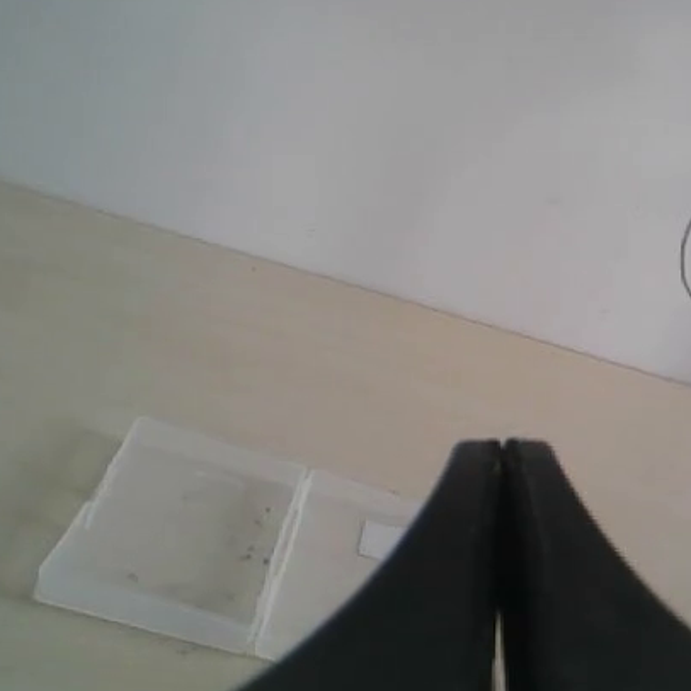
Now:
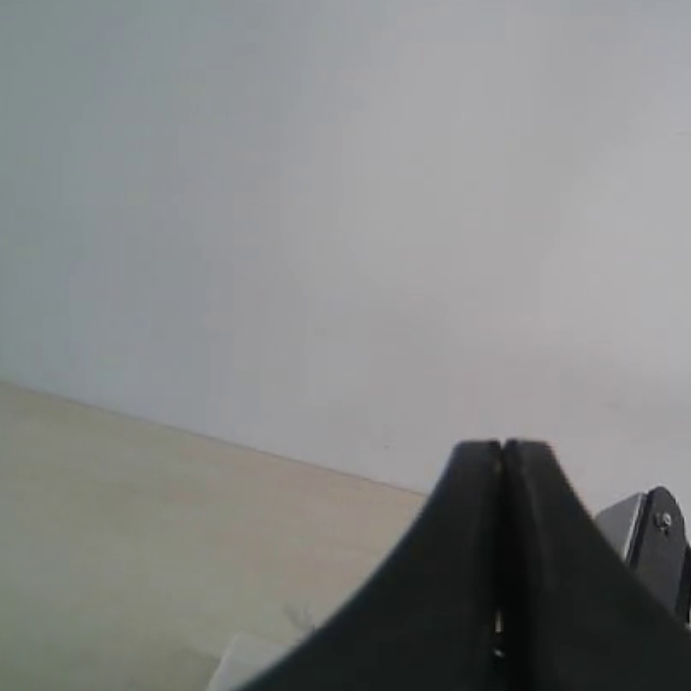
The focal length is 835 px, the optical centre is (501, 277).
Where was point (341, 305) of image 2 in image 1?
[255, 70]
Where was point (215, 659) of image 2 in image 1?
[116, 441]
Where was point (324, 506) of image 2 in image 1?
[240, 289]
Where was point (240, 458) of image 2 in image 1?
[146, 236]
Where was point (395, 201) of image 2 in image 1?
out of view
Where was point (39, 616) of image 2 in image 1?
out of view
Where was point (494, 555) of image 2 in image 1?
on the gripper
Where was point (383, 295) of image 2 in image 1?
[304, 61]
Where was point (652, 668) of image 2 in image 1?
on the gripper
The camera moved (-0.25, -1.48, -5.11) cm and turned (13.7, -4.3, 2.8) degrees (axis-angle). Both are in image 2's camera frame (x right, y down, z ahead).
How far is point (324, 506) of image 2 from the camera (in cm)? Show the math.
In image 1: (240, 289)
Lens distortion: small
Without the rotation = (240, 289) rotated by (-13.7, 4.3, -2.8) degrees = (306, 503)
Shift in x = 306 - 324 = -18 px
Pixels from centre = 306 - 501 = -195 px
Depth = (focal length * move right - pixels from centre * move ahead) / shift = (835 * (-0.25) - (-195) * (-5.11)) / (-18) = (-208.75 - 996.45) / (-18) = -1205.2 / (-18) = 67.0 cm
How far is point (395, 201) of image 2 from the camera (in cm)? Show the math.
In image 1: out of view, so can't triangulate
Depth by eye: about 65.7 cm
